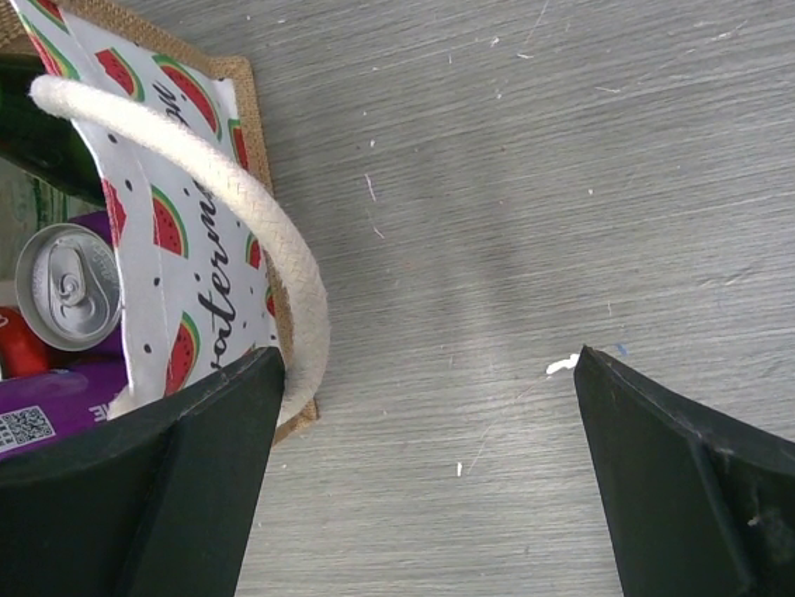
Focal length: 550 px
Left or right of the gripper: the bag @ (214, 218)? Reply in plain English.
To line up with the bag, the gripper must shift left.

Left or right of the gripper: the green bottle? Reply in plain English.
To line up with the green bottle, the gripper must shift left.

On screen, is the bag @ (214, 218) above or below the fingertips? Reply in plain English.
In the 2D image, the bag @ (214, 218) is above the fingertips.

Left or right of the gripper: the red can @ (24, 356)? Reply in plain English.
To line up with the red can @ (24, 356), the gripper must shift left.

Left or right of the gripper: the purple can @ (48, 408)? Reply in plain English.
To line up with the purple can @ (48, 408), the gripper must shift left.

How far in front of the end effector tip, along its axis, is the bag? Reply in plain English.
The approach depth from the fingertips to the bag is about 4.3 inches.

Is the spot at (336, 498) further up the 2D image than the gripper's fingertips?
No.

